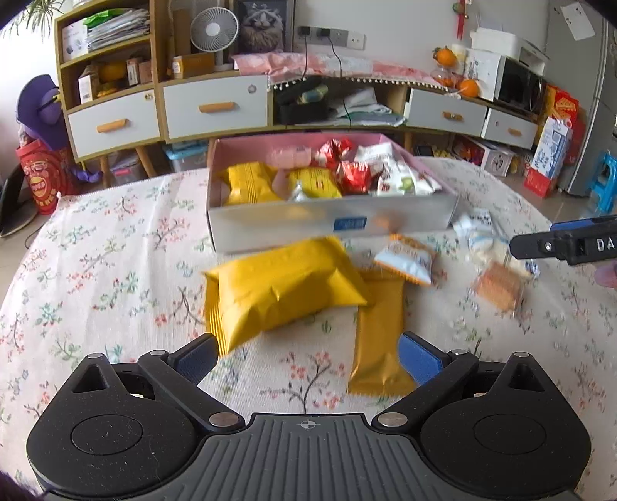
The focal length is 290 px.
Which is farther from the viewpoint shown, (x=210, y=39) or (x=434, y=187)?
(x=210, y=39)

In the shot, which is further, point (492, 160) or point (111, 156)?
point (492, 160)

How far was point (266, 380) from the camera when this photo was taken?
17.0cm

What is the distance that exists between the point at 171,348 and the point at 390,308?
0.521ft

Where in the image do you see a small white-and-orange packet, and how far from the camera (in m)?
[407,260], 0.228 m

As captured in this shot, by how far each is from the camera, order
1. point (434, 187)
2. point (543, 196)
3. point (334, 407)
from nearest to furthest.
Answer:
point (334, 407) → point (434, 187) → point (543, 196)

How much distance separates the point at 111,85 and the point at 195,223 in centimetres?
98.4

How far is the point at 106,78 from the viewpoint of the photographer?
70.8cm

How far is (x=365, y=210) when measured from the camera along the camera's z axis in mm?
253

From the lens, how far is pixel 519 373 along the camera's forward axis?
7.4 centimetres

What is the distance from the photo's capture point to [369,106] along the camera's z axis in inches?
39.63

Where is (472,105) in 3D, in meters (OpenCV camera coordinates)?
(0.745, -0.737, 1.014)

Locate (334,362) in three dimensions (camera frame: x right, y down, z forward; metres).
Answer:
(0.017, 0.063, 0.183)

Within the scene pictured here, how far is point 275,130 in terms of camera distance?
99.8 cm

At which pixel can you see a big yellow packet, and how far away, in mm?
[282,289], 176 mm

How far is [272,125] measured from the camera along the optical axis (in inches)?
37.30

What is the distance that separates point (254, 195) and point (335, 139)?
0.207 meters

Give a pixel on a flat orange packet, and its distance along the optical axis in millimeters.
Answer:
(380,332), 186 millimeters

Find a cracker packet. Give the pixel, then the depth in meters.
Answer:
(497, 287), 0.209 meters

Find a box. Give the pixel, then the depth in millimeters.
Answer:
[269,227], 244 millimeters

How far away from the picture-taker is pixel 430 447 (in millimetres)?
48

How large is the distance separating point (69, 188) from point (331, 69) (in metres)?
1.165
